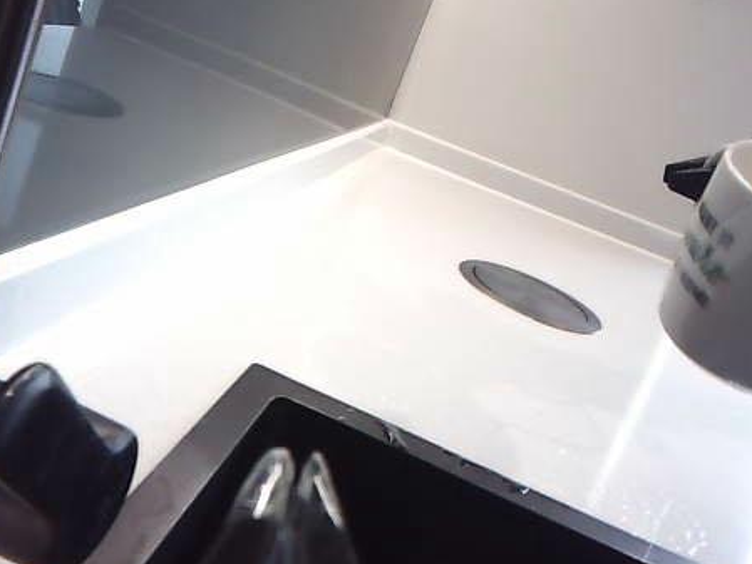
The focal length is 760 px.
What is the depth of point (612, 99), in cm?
128.4
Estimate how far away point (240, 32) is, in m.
0.62
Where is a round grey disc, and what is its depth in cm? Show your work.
Position in the image: (531, 297)
Opposite edges: (462, 263), (597, 330)
Apparent size = √((597 − 462)² + (330 − 263)²) = 151 px
Actual size ≈ 16.2 cm
Distance from the camera = focal length × actual size / apparent size = 760 × 16.2 / 151 = 81.5 cm
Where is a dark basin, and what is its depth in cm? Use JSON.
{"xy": [431, 514], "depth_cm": 44.4}
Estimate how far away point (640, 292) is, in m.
1.05
